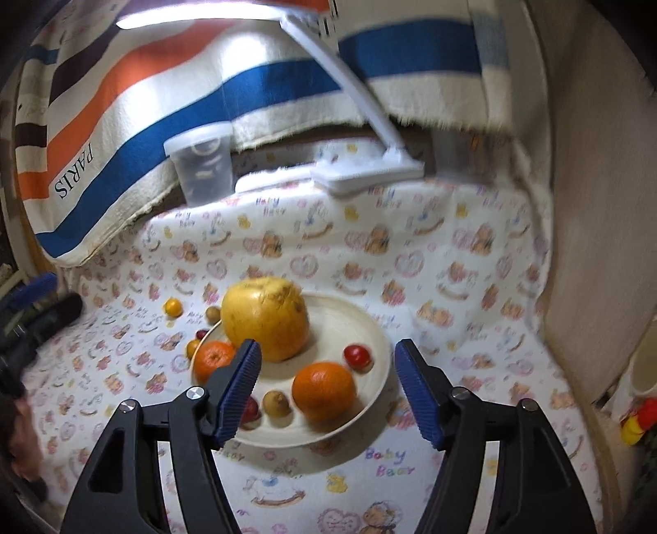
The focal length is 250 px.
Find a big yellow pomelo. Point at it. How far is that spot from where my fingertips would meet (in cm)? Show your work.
Where the fingertips would meet: at (330, 346), depth ≈ 12.9 cm
Big yellow pomelo: at (265, 310), depth ≈ 21.3 cm
Ahead = object depth - fingertip depth = 21.3 - 12.9 = 8.4 cm
Right of the fingertips ≈ -5.6 cm
Down from the fingertips ≈ -0.7 cm
Straight-line distance = √(ahead² + right² + down²) = √(8.4² + (-5.6)² + (-0.7)²) = 10.1 cm
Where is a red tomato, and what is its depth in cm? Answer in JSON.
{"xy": [357, 355], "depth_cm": 22.5}
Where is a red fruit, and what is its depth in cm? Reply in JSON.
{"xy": [251, 412], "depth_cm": 18.1}
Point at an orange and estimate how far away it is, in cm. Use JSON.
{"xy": [322, 388], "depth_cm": 16.7}
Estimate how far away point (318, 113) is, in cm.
31.3
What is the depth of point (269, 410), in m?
0.18
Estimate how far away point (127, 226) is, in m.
0.30
